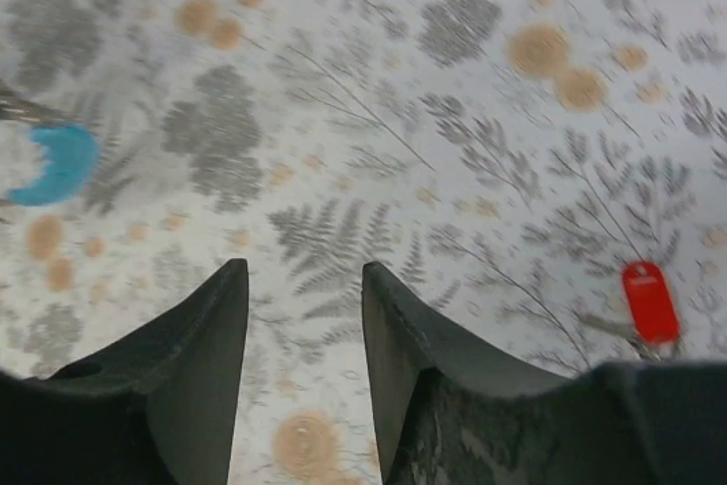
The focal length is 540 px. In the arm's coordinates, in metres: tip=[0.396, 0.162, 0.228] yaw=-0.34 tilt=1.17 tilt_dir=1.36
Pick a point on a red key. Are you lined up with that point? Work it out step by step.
Red key: at (655, 320)
Spot straight below the gripper: (412, 323)
Error right in the picture ≈ 0.141 m
Error up in the picture ≈ -0.002 m
Picture right, in the arm's axes = (cos(yaw), sin(yaw)) = (cos(-0.34), sin(-0.34)) = (0.943, -0.333)
Picture up, in the arm's axes = (-sin(yaw), cos(yaw)) = (0.333, 0.943)
Move = error right × picture right + error up × picture up = 0.141 × (0.943, -0.333) + (-0.002) × (0.333, 0.943) = (0.132, -0.049) m
Goal = tip + move = (0.396, 0.162) + (0.132, -0.049) = (0.528, 0.113) m
Distance to move = √(0.132² + (-0.049)²) = 0.141 m
Lined up (within 0.02 m)? 0.141 ≥ 0.02, so no
